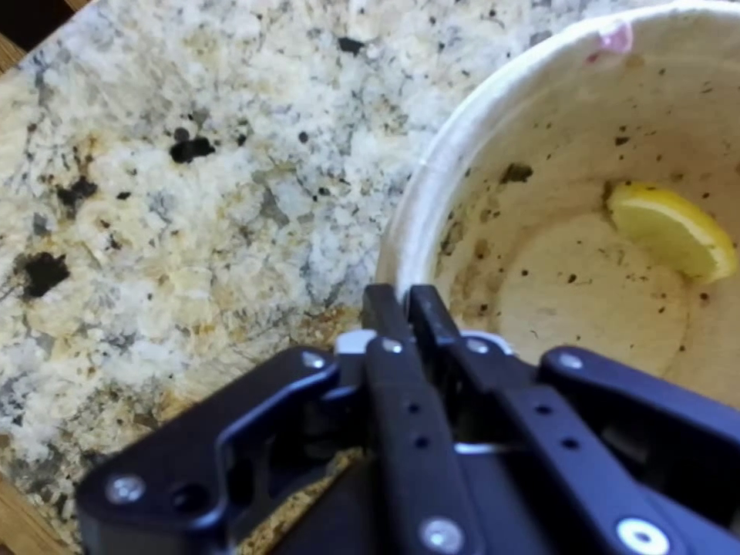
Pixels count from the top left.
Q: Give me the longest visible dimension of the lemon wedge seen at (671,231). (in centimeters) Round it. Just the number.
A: 6
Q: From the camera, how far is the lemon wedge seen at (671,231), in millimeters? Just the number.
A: 218
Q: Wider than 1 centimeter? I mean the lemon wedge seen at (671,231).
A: Yes.
